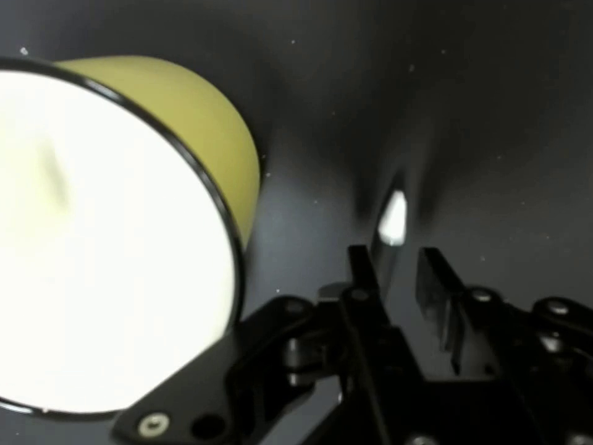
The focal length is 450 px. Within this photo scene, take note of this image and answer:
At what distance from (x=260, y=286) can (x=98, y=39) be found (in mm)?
121

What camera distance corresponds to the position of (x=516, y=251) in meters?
0.204

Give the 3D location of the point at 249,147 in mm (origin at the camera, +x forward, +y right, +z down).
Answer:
(172, -18, -28)

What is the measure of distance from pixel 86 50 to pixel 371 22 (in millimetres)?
106

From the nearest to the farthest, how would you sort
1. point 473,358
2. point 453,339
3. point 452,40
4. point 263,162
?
point 473,358 → point 453,339 → point 452,40 → point 263,162

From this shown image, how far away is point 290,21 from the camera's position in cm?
16.6

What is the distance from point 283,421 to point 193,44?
196 millimetres

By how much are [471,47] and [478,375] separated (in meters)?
0.122

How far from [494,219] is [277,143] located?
10.1 cm

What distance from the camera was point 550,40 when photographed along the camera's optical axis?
0.547 feet

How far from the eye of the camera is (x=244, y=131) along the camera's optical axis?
0.173m

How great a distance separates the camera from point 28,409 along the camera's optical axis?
12.7 centimetres

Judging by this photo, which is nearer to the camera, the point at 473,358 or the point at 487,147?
the point at 473,358

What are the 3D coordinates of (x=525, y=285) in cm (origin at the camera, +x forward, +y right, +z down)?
(21.1, 10.8, 3.0)

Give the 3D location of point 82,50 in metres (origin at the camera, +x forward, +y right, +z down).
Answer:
(0.172, -0.079, -0.064)

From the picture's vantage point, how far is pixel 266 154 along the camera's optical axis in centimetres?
18.7

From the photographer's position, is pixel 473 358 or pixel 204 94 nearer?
pixel 473 358

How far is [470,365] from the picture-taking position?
0.114 m

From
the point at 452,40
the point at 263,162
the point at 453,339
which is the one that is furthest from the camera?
the point at 263,162

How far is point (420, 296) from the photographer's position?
0.166 metres

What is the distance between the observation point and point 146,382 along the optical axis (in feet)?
0.415

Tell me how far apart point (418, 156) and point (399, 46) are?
0.044 m

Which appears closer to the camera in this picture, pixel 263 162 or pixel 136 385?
pixel 136 385
